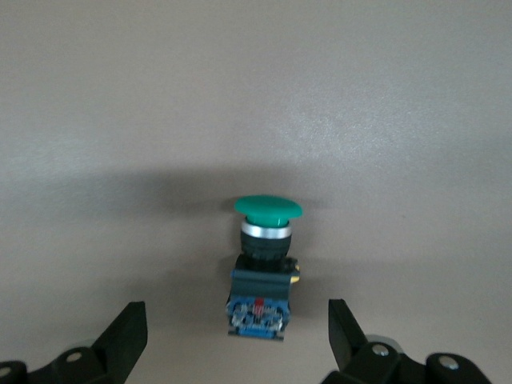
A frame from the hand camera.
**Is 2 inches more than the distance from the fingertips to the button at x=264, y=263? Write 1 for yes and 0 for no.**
1

